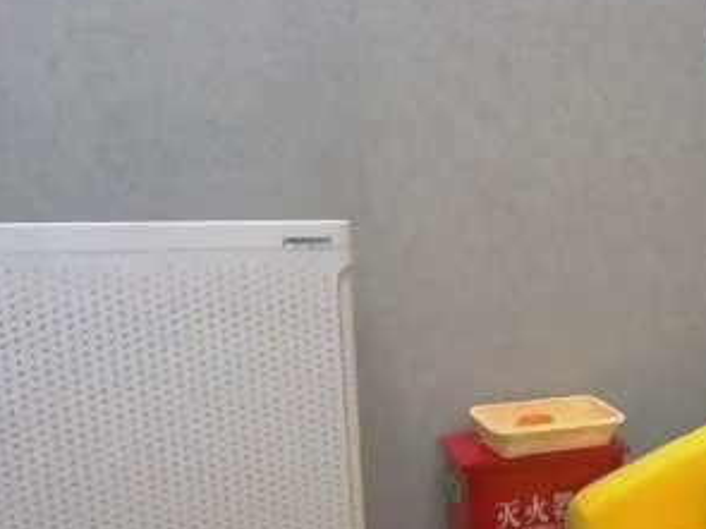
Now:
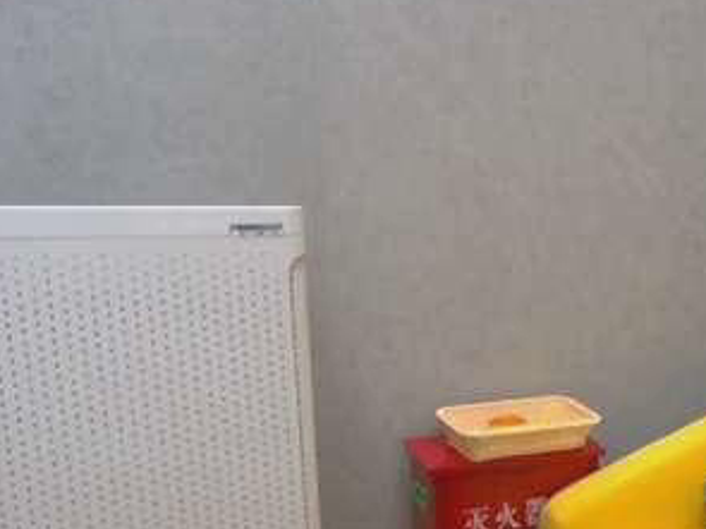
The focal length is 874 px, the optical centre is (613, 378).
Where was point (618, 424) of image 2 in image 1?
[640, 423]
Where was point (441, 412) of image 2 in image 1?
[474, 411]
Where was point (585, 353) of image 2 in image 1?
[609, 355]
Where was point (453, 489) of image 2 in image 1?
[486, 484]
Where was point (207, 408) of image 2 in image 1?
[262, 408]
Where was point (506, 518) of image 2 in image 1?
[535, 511]
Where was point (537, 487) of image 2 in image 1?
[564, 482]
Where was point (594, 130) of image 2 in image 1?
[619, 142]
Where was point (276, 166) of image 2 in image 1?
[320, 180]
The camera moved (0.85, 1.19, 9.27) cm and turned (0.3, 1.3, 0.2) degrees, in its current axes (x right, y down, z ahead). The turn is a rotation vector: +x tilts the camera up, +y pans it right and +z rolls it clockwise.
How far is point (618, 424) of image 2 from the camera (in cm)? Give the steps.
In image 1: (640, 423)
Lens distortion: small
Corrected for the turn = (640, 423) rotated by (-0.3, -1.3, -0.2) degrees = (620, 428)
Shift in y = 428 − 424 = 4 px, too small to triangulate
Depth by eye ≈ 204.4 cm
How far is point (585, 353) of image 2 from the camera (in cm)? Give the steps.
In image 1: (609, 355)
Lens distortion: small
Corrected for the turn = (609, 355) rotated by (-0.3, -1.3, -0.2) degrees = (589, 360)
Shift in y = 360 − 353 = 7 px, too small to triangulate
Depth by eye ≈ 198.2 cm
